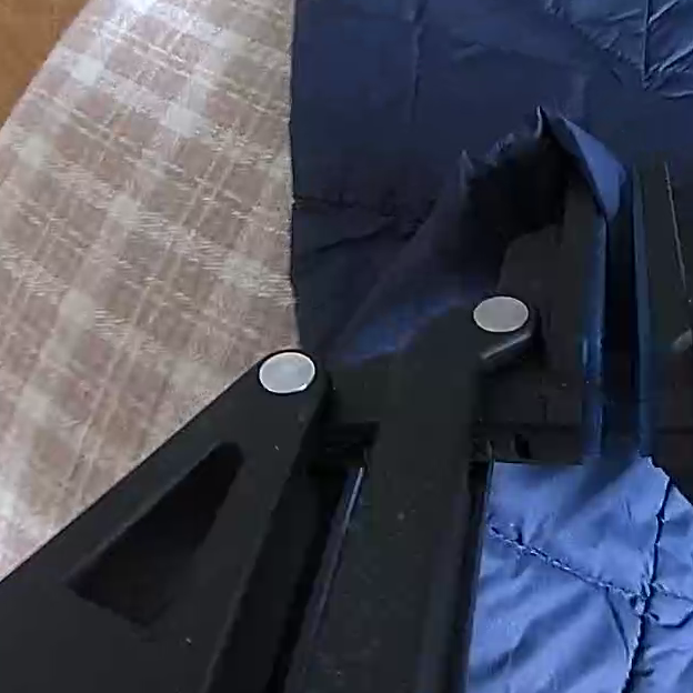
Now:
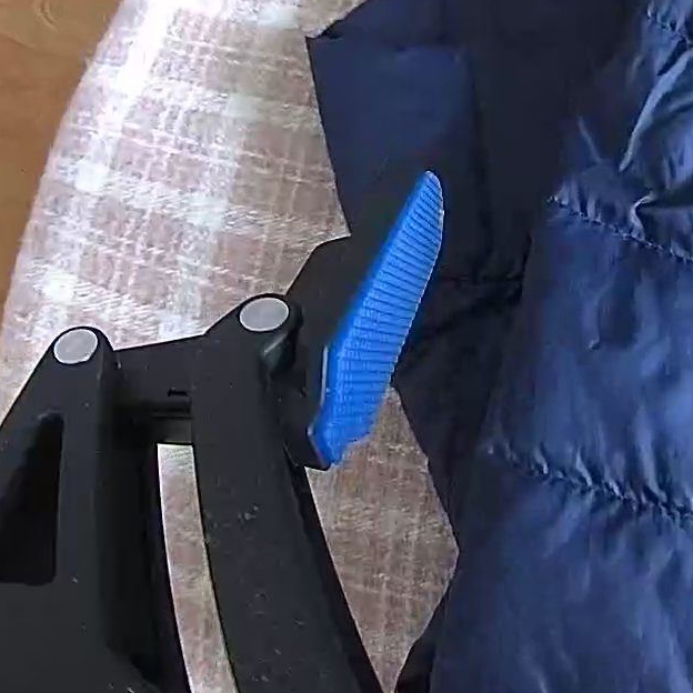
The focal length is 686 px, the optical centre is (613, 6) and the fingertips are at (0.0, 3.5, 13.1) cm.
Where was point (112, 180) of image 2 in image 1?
[104, 76]
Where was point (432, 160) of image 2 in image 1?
[373, 112]
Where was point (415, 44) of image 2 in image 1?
[383, 18]
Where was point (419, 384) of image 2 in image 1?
[311, 286]
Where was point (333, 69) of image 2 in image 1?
[311, 25]
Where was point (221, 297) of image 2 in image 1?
[172, 192]
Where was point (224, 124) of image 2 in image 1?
[212, 52]
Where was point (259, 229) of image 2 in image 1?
[218, 142]
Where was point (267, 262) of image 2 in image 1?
[217, 170]
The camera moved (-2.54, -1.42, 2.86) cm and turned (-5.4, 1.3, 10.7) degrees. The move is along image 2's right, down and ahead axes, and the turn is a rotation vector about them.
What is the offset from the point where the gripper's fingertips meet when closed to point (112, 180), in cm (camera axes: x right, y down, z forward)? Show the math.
In image 1: (104, 76)
Lens distortion: significant, but it mostly cancels in the depth
Corrected for the turn = (104, 76) rotated by (5.4, -1.3, -10.7) degrees = (102, 107)
Disparity in y = 107 - 180 = -73 px
Pixels from centre = 107 - 6 = 101 px
Depth = (focal length * move down - pixels from centre * move ahead) / disparity = (686 * (-1.42) - 101 * 2.86) / (-73) = (-974.12 - 288.86) / (-73) = -1262.98 / (-73) = 17.3 cm
Right of the camera ≈ -16.2 cm
Down from the camera ≈ 5.6 cm
Offset = (right, down, depth) - fingertips = (-16.2, 5.6, 17.3) - (0.0, 3.5, 13.1) = (-16.2, 2.1, 4.2) cm
Is that point where the fingertips would close? no
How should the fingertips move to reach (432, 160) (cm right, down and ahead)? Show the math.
In image 1: (373, 112)
Lens distortion: small
Corrected for the turn = (373, 112) rotated by (5.4, -1.3, -10.7) degrees = (377, 91)
Disparity in y = 91 - 160 = -69 px
Pixels from centre = 91 - 6 = 85 px
Depth = (focal length * move down - pixels from centre * move ahead) / disparity = (686 * (-1.42) - 85 * 2.86) / (-69) = (-974.12 - 243.1) / (-69) = -1217.22 / (-69) = 17.6 cm
Right of the camera ≈ -4.9 cm
Down from the camera ≈ 4.2 cm
Offset = (right, down, depth) - fingertips = (-4.9, 4.2, 17.6) - (0.0, 3.5, 13.1) = (-4.9, 0.7, 4.5) cm
Is that point where the fingertips would close? no
